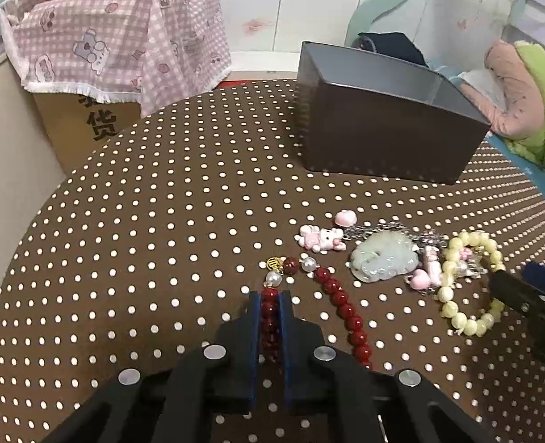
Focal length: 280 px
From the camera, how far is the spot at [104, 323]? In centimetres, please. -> 11.4 cm
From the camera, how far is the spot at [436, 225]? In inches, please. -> 6.9 in
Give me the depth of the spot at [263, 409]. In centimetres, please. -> 10.0 cm
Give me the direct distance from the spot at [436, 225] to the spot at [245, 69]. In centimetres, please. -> 111.9 cm
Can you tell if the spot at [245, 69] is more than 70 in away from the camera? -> no
